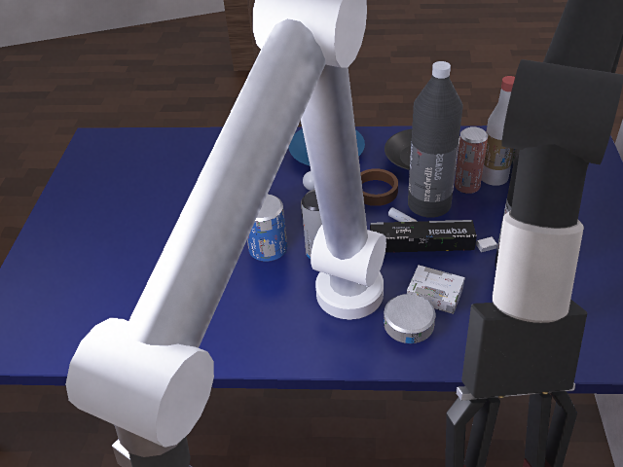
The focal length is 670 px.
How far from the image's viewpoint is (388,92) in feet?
9.208

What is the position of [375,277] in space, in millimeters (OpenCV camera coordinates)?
(107, 74, 1117)

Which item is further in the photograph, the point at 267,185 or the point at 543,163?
the point at 267,185

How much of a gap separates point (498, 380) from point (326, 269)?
0.644 meters

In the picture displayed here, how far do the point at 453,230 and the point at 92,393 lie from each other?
803 millimetres

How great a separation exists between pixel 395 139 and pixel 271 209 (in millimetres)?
425

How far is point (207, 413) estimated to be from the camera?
1.727m

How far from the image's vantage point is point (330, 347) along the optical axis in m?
1.101

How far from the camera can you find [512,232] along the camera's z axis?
0.429 m

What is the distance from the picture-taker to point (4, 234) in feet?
7.470

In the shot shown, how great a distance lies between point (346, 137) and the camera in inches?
33.80

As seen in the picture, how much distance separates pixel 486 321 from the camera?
0.442 m

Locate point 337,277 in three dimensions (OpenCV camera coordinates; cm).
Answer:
(4.3, 7.4, 111.3)

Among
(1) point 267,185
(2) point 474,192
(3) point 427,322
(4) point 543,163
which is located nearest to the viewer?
(4) point 543,163

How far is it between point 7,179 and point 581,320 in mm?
2444

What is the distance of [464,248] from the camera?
1243 mm

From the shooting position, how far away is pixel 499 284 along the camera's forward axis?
0.447 meters

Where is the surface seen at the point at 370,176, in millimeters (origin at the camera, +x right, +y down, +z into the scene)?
(125, -120, 1407)

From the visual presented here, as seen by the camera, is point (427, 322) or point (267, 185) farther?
point (427, 322)

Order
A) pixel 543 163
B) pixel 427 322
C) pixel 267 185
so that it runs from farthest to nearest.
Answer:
pixel 427 322, pixel 267 185, pixel 543 163

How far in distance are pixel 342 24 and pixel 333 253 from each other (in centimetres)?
44.1

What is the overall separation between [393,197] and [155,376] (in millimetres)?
861

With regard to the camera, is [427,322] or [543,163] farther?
[427,322]
